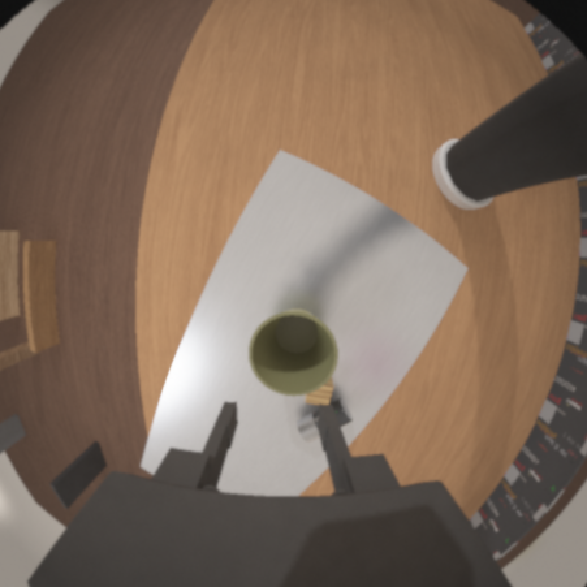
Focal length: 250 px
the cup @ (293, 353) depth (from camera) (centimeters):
27.9
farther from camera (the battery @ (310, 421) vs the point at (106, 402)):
point at (106, 402)
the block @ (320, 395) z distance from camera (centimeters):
26.0
